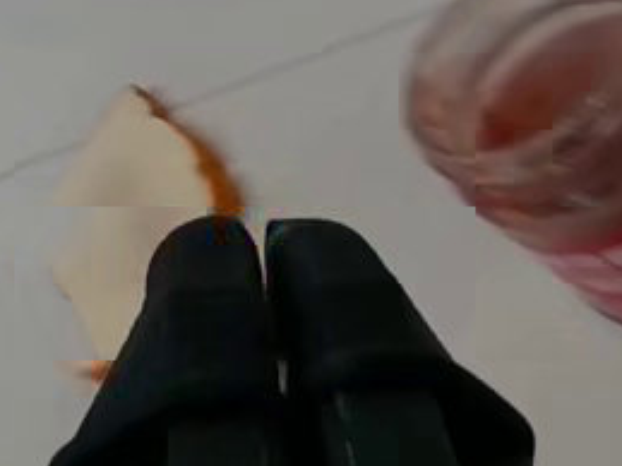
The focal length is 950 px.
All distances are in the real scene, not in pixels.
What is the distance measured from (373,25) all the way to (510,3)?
174 millimetres

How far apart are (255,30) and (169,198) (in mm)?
94

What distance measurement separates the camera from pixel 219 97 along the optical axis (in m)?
0.425

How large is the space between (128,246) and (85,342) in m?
0.044

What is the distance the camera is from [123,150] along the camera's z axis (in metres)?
0.437

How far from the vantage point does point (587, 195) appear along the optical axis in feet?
0.636

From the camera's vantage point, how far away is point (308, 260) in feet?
0.280

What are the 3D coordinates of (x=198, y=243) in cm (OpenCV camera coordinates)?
(-1.1, 0.1, 9.0)

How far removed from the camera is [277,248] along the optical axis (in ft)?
0.301

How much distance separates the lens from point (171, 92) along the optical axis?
457 millimetres

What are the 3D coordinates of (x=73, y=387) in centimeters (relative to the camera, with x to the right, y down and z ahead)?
(-10.2, 6.7, 39.9)

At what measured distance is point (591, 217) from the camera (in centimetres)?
19.7

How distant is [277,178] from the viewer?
0.369 meters

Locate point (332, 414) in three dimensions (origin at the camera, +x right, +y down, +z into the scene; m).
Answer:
(0.001, 0.012, 0.066)

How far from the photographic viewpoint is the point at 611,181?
19.2cm
